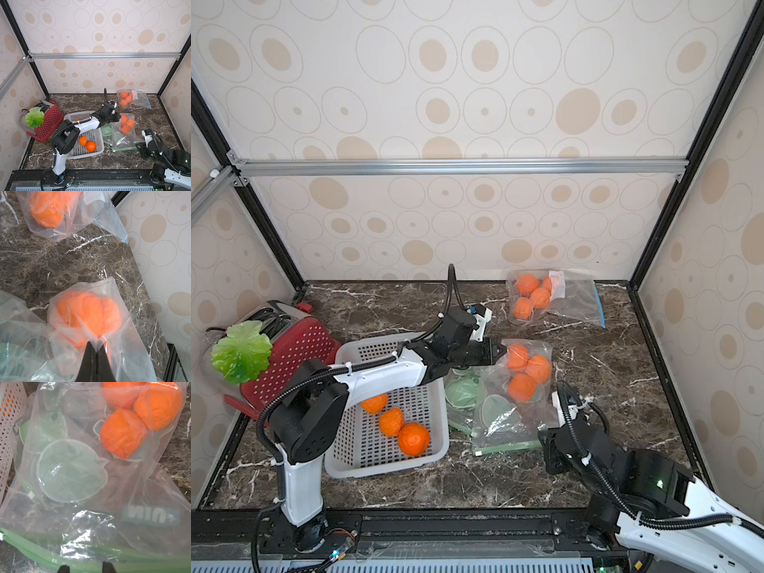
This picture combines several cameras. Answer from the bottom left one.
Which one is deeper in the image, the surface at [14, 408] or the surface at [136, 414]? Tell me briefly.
Farther: the surface at [14, 408]
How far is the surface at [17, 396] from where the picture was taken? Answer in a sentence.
The surface at [17, 396] sits about 34.1 centimeters away.
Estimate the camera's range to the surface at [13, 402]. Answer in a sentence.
Its depth is about 32.4 centimeters.
